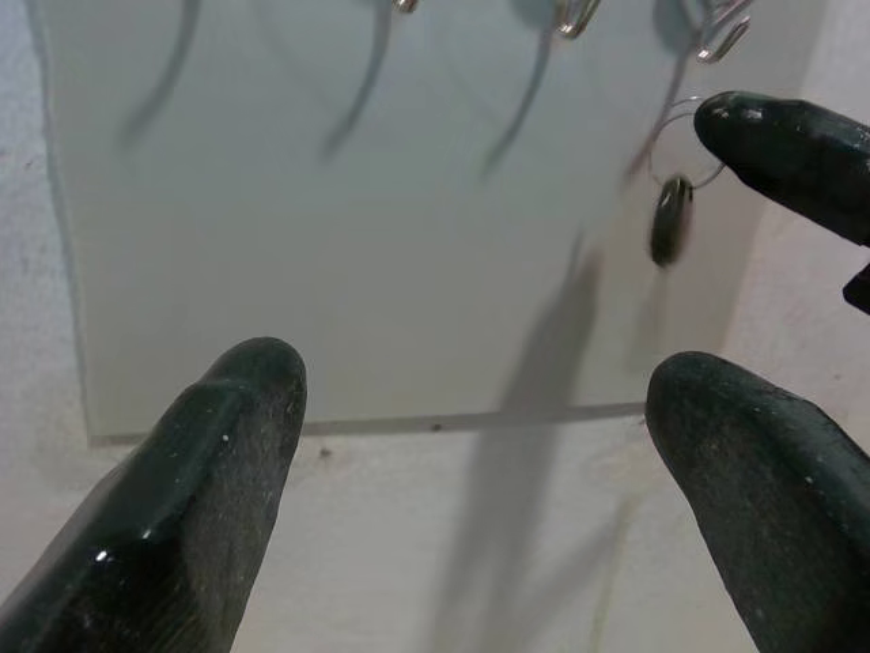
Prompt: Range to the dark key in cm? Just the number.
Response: 25.2

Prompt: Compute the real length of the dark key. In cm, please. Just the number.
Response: 4.1

